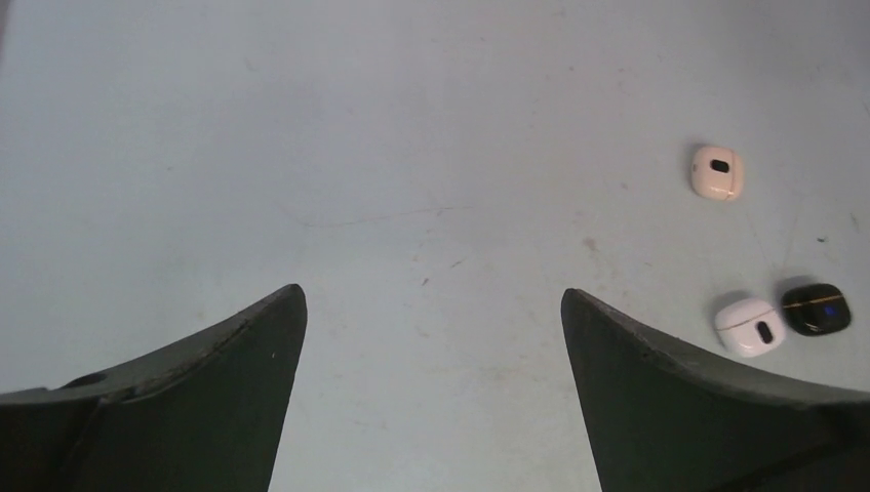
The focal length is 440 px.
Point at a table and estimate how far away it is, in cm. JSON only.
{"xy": [359, 123], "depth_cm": 40.3}
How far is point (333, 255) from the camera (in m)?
0.364
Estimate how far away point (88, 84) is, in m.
0.383
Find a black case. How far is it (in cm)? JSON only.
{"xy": [816, 310], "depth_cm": 37.7}
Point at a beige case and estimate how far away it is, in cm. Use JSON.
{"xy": [715, 172], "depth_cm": 40.5}
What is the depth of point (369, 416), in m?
0.330
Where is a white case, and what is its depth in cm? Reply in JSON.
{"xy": [749, 326], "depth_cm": 36.4}
